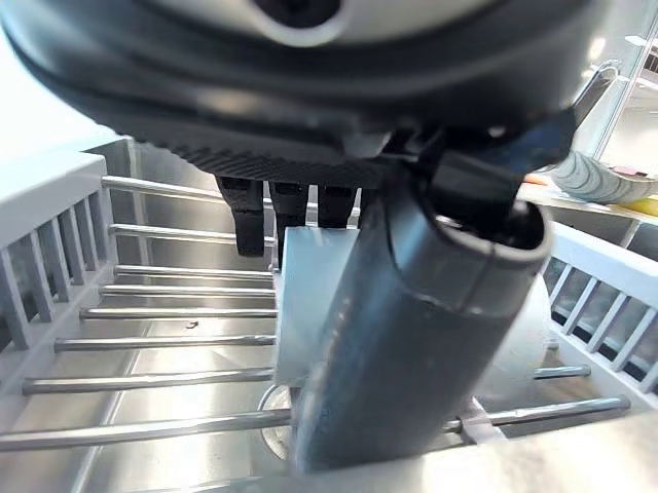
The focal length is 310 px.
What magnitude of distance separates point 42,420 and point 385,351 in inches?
6.61

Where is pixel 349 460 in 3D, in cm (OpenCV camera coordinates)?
(0.1, 5.0, 7.7)

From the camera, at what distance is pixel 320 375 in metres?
0.075

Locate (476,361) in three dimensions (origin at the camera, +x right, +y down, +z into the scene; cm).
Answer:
(2.6, 2.0, 6.1)

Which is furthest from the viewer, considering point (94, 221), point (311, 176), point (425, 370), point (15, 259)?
point (94, 221)

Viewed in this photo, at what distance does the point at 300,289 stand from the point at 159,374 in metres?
0.078

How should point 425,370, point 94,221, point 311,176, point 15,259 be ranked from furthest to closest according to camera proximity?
point 94,221 → point 15,259 → point 311,176 → point 425,370

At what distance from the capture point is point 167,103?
0.055 metres

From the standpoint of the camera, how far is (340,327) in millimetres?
68

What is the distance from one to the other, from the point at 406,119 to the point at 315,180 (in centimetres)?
3.7

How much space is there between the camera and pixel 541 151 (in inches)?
2.37

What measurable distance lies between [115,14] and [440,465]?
109mm

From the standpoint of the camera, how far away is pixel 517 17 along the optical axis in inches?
1.79

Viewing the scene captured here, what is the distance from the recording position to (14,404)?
12.3 centimetres

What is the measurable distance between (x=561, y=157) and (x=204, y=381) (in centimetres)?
14.7

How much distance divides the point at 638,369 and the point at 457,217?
0.673 ft

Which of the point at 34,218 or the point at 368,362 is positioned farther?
the point at 34,218

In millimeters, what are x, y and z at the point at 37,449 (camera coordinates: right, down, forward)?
(-95, 60, 94)

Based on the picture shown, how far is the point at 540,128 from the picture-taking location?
2.36 inches

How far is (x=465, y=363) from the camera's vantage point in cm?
6.1

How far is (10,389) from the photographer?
0.120 m

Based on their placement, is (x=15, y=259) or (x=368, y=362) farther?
(x=15, y=259)

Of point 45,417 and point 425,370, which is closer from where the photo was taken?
point 425,370
